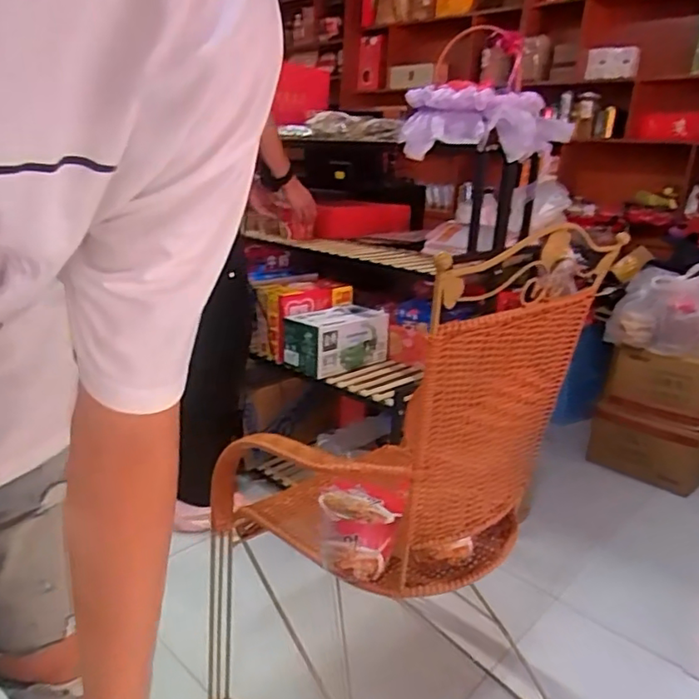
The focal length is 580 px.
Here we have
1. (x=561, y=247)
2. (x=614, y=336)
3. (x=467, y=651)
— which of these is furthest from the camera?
(x=614, y=336)

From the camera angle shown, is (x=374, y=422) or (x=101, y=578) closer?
(x=101, y=578)

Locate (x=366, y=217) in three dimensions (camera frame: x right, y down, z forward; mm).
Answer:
(66, -510, 2242)

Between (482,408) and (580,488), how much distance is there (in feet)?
4.595

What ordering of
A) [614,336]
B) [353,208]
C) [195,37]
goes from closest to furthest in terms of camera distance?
[195,37] → [614,336] → [353,208]

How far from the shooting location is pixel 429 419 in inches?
28.12

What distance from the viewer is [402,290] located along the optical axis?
2.083 metres

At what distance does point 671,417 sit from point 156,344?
1972 mm

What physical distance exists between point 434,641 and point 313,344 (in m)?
0.766

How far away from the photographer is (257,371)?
5.626 feet

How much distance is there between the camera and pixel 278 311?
166.4 cm

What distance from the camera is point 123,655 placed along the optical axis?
1.329ft

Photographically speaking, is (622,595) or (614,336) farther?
(614,336)

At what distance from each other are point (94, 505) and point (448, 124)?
4.035ft

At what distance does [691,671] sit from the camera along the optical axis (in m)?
1.335

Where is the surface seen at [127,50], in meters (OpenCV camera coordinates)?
(-0.093, -0.126, 0.243)

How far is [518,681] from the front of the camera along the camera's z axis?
119.2 cm

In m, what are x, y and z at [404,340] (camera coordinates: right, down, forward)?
(0.159, -0.025, 1.660)

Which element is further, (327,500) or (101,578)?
(327,500)

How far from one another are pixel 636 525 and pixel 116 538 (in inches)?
73.20

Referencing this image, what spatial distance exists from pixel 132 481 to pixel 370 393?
110.4 centimetres

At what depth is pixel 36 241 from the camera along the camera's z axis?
0.282m

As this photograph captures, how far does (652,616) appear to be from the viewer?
4.997ft
